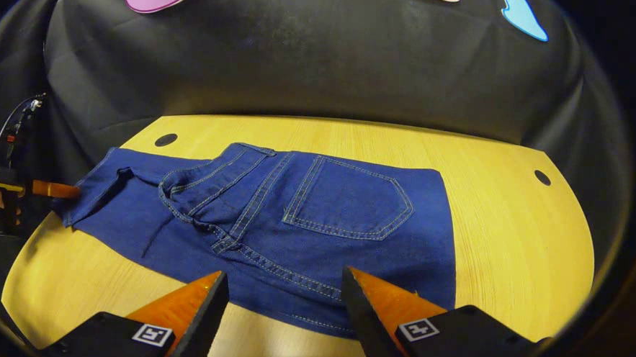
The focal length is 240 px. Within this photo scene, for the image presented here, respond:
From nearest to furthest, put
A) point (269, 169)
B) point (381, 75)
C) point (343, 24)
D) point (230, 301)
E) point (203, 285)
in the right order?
1. point (203, 285)
2. point (230, 301)
3. point (269, 169)
4. point (343, 24)
5. point (381, 75)

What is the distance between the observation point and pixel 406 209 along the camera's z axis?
0.753ft

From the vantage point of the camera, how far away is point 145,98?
0.45 meters

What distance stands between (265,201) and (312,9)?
0.36 metres

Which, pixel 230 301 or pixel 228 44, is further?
pixel 228 44

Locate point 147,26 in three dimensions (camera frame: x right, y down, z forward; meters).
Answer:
(-0.355, -0.389, 0.291)

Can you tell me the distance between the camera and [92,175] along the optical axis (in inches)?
11.68

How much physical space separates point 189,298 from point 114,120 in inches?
28.05

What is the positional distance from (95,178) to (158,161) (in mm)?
159

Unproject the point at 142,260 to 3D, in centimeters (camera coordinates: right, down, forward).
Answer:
(-19.2, 10.7, 18.9)

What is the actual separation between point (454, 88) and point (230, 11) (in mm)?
463

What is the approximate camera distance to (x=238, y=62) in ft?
1.28

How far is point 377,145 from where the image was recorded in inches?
15.86

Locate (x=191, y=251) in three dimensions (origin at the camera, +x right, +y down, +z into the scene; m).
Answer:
(-0.129, 0.088, 0.204)

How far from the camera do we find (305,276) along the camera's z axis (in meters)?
0.18

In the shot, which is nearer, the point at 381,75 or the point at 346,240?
the point at 346,240

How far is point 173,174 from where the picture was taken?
204 millimetres

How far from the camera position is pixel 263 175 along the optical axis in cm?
24.6

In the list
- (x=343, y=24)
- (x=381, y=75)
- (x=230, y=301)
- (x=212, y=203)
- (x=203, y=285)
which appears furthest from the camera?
(x=381, y=75)

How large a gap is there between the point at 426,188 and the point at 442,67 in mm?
282

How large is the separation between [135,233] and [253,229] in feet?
0.55

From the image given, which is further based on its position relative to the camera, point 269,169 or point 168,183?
point 269,169

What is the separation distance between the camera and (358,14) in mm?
288
